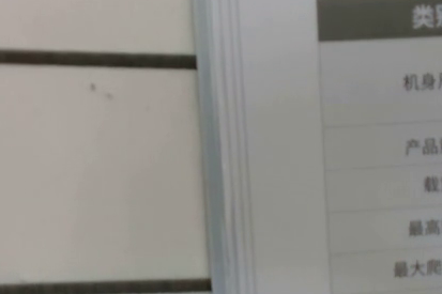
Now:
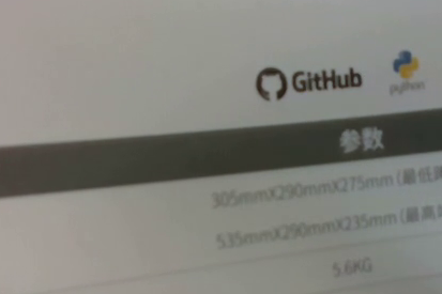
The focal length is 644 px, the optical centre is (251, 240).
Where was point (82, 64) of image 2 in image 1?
out of view
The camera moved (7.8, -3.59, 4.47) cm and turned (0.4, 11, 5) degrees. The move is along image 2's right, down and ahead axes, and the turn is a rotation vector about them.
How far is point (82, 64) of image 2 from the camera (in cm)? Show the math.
Match in image 1: out of view, so can't triangulate
Depth ≈ 11.6 cm
